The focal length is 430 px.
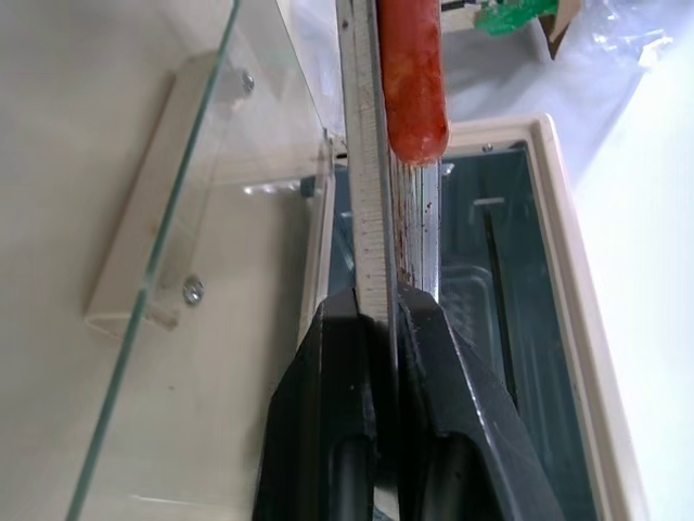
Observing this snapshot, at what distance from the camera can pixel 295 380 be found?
6.3cm

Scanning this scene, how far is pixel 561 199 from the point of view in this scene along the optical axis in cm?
25.8

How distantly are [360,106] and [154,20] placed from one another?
0.26 m

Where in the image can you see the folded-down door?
(175, 282)

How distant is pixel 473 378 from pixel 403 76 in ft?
0.17

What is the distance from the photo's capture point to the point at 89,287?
192 millimetres

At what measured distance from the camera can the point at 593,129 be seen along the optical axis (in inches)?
20.62

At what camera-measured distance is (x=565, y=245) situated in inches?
9.59

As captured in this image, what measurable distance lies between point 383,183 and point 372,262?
12 mm

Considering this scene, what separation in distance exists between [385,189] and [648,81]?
630 millimetres

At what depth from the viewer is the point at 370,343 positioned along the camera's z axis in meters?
0.07

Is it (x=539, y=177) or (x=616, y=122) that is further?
(x=616, y=122)

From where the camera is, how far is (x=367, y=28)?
63 millimetres

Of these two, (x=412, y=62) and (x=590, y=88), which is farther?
(x=590, y=88)

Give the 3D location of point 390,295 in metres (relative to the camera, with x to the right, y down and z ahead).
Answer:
(0.008, 0.006, 0.068)

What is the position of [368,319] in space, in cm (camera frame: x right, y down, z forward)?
(0.4, 1.0, 7.0)

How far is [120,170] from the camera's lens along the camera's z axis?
22.0 centimetres
